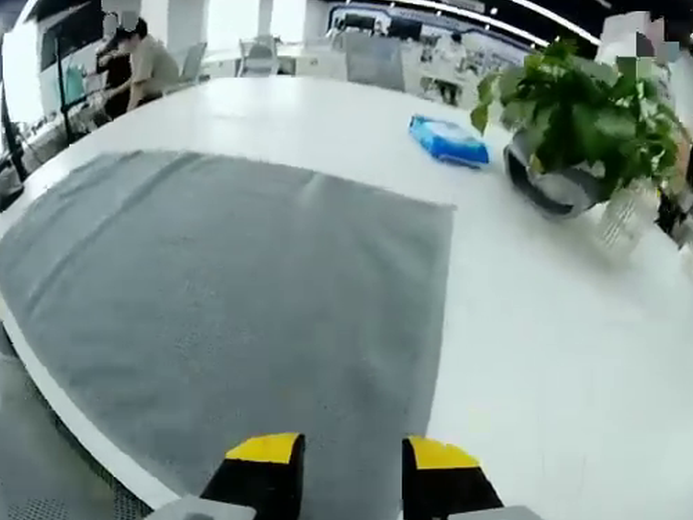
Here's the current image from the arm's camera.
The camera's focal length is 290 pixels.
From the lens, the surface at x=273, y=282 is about 21.6 cm away.
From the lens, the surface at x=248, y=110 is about 58.1 cm away.
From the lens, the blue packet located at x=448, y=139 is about 44.4 cm away.
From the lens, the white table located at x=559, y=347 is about 19.9 cm away.
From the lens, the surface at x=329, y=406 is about 15.1 cm away.
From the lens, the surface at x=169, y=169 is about 34.8 cm away.
